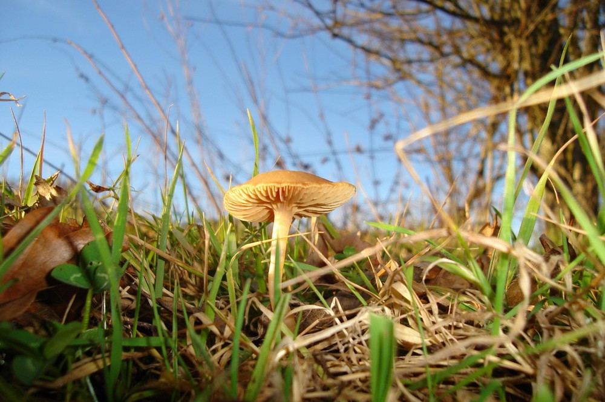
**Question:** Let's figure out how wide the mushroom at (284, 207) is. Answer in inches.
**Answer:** 1.5

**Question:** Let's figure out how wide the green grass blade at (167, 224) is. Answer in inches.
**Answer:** 0.1

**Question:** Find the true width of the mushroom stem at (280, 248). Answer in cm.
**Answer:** 0.4

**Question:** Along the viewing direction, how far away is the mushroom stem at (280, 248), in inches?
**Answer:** 5.0

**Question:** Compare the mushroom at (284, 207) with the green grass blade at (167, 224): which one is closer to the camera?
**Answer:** green grass blade

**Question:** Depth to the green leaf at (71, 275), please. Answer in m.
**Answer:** 0.097

